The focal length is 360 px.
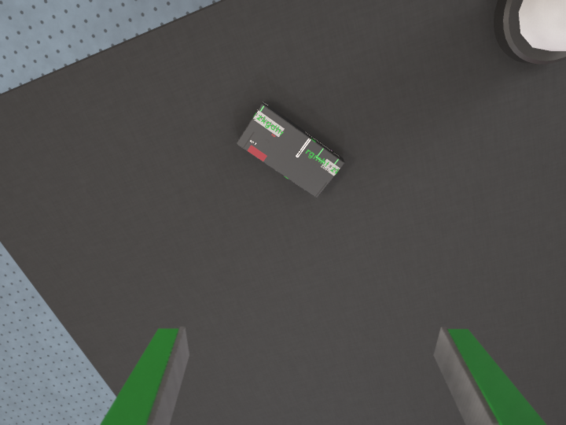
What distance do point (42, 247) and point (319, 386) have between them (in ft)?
1.366

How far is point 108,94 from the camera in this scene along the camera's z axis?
372 mm

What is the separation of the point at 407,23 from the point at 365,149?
0.404 ft

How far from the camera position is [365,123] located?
37.7 cm

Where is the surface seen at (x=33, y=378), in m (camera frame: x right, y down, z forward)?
(-1.128, 0.751, 1.646)

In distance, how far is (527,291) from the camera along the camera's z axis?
0.455 meters

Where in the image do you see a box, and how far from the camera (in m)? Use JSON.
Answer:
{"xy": [290, 150], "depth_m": 0.370}

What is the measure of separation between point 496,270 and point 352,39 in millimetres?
319

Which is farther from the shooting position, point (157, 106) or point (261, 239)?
point (261, 239)

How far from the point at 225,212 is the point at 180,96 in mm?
135

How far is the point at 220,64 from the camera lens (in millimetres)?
357

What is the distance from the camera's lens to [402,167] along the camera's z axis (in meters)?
0.394

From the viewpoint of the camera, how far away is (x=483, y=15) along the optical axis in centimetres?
33.4

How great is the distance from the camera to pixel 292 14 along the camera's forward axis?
338 mm

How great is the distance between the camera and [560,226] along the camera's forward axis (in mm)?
417

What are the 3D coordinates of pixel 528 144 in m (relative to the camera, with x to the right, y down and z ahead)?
(0.257, -0.071, 0.381)

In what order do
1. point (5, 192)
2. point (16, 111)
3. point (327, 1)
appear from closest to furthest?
point (327, 1) < point (16, 111) < point (5, 192)
